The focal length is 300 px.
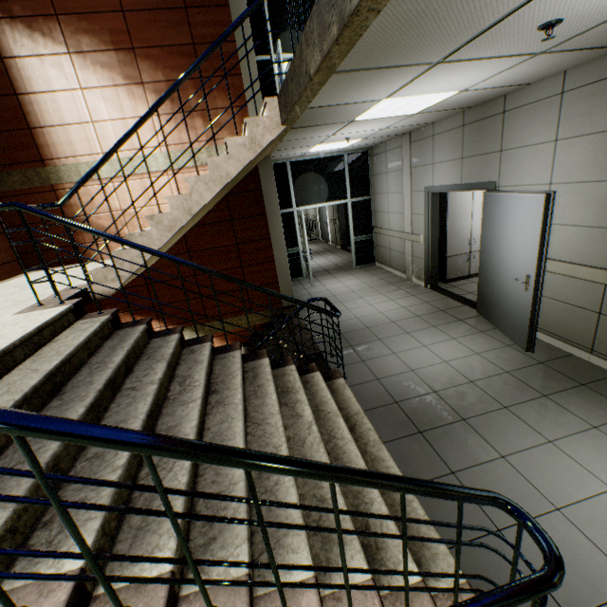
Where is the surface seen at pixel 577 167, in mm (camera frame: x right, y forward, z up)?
(3131, 3473, 1557)

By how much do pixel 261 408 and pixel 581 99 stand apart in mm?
4676

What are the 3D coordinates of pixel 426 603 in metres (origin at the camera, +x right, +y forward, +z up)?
(0.65, 1.60, -1.58)

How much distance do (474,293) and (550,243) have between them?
2.40 metres

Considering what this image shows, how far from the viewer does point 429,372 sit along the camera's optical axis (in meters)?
4.02

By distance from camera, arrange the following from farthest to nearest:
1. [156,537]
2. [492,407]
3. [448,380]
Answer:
[448,380], [492,407], [156,537]

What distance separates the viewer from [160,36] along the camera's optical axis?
518 cm

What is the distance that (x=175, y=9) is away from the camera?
5.11 m

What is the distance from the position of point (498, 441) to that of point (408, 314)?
3.11 m

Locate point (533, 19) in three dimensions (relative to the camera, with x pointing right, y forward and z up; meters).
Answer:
(1.50, 1.98, 1.86)

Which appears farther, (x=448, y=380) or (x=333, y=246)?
(x=333, y=246)

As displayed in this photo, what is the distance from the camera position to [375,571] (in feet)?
4.58

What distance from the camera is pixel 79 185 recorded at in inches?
134

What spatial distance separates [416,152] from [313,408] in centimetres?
575

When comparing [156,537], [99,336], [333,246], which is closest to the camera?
[156,537]

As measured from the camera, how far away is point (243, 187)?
618 cm

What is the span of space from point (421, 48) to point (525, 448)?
11.2 ft

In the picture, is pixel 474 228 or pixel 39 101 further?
pixel 474 228

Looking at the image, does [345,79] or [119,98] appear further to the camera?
[119,98]

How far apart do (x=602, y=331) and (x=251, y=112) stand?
6.39 metres

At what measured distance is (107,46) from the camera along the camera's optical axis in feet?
16.7

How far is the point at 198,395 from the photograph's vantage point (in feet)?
8.04

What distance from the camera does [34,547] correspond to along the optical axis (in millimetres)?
1277
